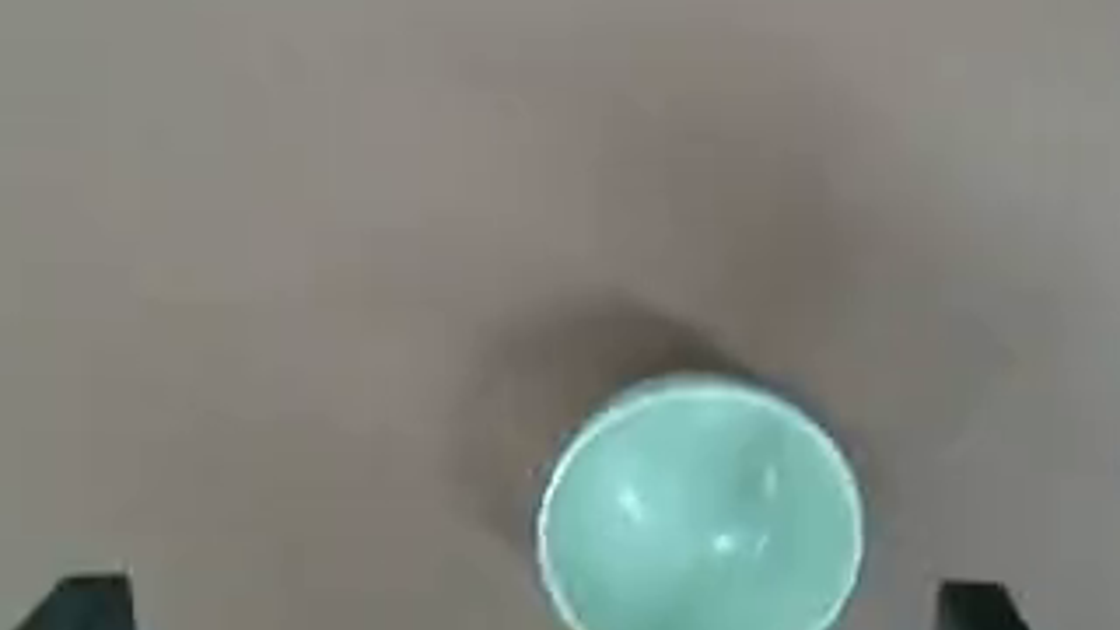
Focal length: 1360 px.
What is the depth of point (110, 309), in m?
0.536
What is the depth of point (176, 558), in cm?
55.7
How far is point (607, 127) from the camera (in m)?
0.525
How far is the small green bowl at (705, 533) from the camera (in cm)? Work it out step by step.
Real size ≈ 12.3 cm
Edges: (537, 532), (862, 532)
Apparent size = 862 − 537 = 325 px
Depth = focal length × real size ÷ apparent size = 1360 × 12.3 ÷ 325 = 51.5 cm
